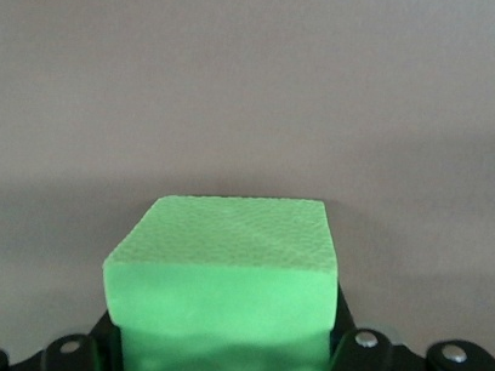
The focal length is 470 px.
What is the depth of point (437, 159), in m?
0.18
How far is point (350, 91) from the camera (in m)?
0.18
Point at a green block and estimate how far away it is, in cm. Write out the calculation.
Position in the image: (222, 284)
Edge pixels: (107, 303), (335, 303)
Size in the image = 335 - 107 = 228 px
Physical size ≈ 5.9 cm
Distance = focal length * physical size / size in the image = 470 * 5.9 / 228 = 12.2 cm
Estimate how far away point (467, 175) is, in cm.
17.8
